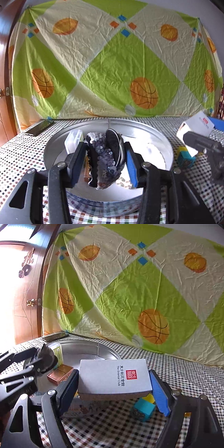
Determine whether the dark sequinned pouch at 105,160 or point 176,125 is closer to the camera. Answer in a sentence.
Answer:
Of the dark sequinned pouch at 105,160 and point 176,125, the lower depth value goes to the dark sequinned pouch at 105,160.
What's the z-distance of the dark phone at 39,128 from the camera? Answer in a sentence.
Answer:
The camera depth at the dark phone at 39,128 is 0.386 m.
distance from camera to point 49,71? Tell me briefly.
Answer:
Point 49,71 sits 0.428 m from the camera.
Say which is more distant from the camera: the open round tin at 167,148 or point 146,152. Answer in a sentence.
Answer:
Out of the open round tin at 167,148 and point 146,152, the one further from the camera is point 146,152.
How much distance separates the camera from point 73,196? Answer in a sentence.
Answer:
Seen from the camera, point 73,196 lies at a depth of 0.086 m.
Between the dark sequinned pouch at 105,160 and the open round tin at 167,148, how far is it? Answer in a sentence.
Answer:
Going straight from the open round tin at 167,148 to the dark sequinned pouch at 105,160 covers 0.147 m.
Camera-to-point 104,92 range? Tell me briefly.
Answer:
The camera depth at point 104,92 is 0.490 m.
Give me the direct distance from point 176,125 to the dark phone at 39,128. Answer in a sentence.
Answer:
The straight-line distance between point 176,125 and the dark phone at 39,128 is 0.641 m.
